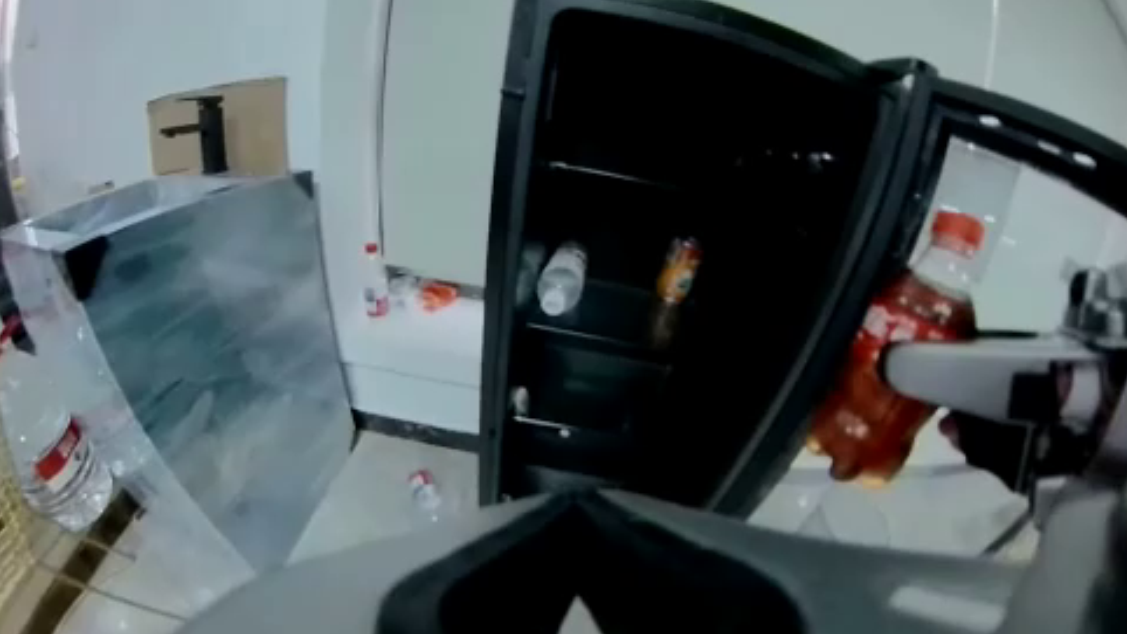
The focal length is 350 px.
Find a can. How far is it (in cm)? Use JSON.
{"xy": [681, 260], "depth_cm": 59.4}
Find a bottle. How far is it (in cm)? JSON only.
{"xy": [562, 281], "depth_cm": 50.5}
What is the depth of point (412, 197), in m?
0.932
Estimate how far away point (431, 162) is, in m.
0.883
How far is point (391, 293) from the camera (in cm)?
106.5
